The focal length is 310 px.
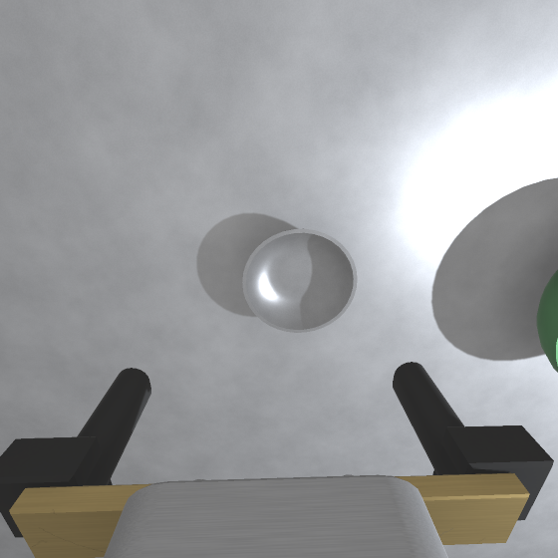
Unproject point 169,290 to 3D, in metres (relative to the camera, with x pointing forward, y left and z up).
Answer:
(0.277, 0.098, -0.010)

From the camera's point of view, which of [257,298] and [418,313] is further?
[418,313]

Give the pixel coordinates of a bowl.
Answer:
(299, 280)

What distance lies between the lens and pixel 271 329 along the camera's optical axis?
29.5 centimetres

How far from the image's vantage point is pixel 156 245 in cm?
25.9

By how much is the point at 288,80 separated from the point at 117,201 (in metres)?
0.16

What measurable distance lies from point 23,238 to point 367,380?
0.34 m

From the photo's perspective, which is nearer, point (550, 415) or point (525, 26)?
point (525, 26)

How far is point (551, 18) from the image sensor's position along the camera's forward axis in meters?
0.20

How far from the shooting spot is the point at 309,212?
0.25 metres

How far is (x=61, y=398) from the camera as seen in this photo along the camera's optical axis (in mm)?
330

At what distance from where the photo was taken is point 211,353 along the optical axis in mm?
306

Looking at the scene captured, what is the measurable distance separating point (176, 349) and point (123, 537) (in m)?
0.26

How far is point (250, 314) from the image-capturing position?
288 mm

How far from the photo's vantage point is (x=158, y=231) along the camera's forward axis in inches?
10.00

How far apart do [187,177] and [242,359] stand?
17.8cm

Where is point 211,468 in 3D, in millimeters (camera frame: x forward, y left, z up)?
(380, 83, -235)
